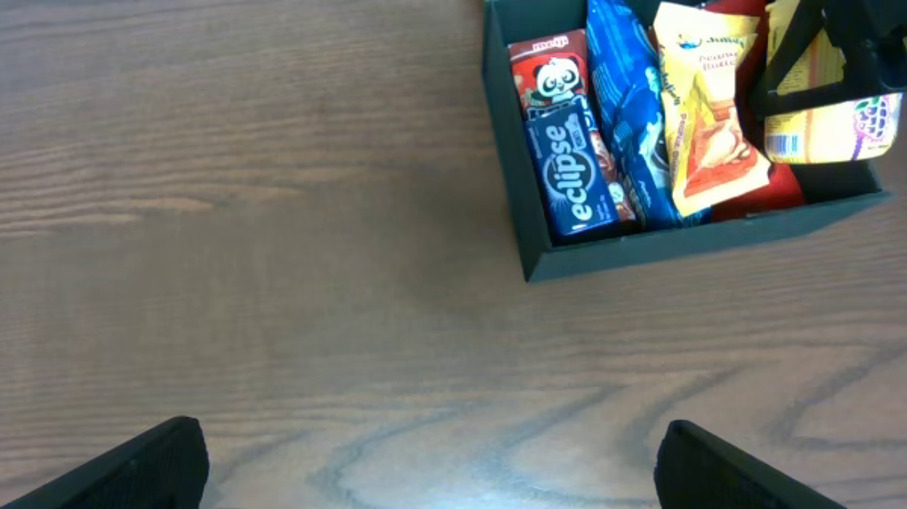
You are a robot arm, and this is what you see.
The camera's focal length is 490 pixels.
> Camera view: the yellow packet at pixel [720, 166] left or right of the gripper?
right
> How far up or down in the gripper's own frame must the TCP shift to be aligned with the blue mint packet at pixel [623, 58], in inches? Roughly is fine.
up: 2 in
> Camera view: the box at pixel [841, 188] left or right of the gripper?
right
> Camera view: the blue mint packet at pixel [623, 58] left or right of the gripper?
right
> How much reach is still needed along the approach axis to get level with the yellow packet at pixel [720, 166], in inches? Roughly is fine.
approximately 8 in
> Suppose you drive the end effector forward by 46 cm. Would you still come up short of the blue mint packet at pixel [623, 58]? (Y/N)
N
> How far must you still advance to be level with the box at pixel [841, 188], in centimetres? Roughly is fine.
approximately 23 cm
